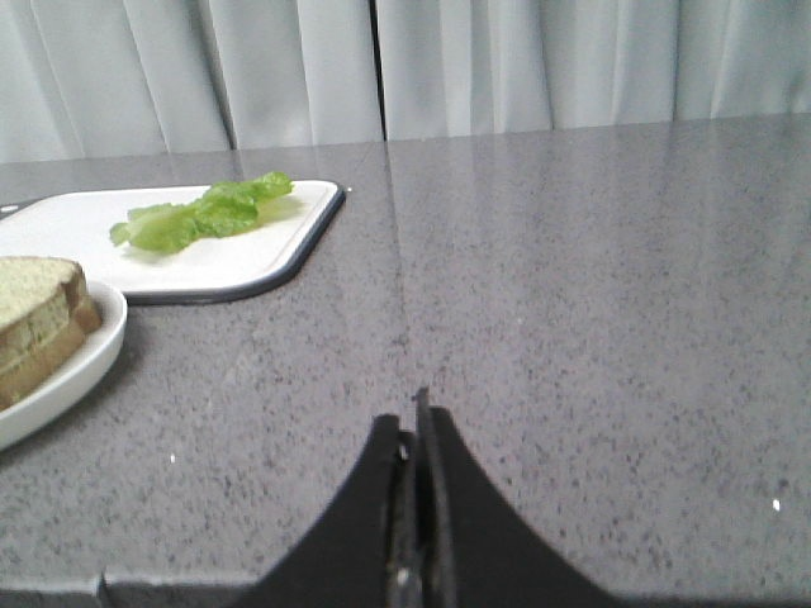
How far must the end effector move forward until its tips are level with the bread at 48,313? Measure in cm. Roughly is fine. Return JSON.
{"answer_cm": 19}
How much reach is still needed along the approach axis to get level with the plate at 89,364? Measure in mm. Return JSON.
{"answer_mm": 163}
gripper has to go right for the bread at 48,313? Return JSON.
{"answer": false}
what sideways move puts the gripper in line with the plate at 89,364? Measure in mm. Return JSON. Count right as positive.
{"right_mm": -150}
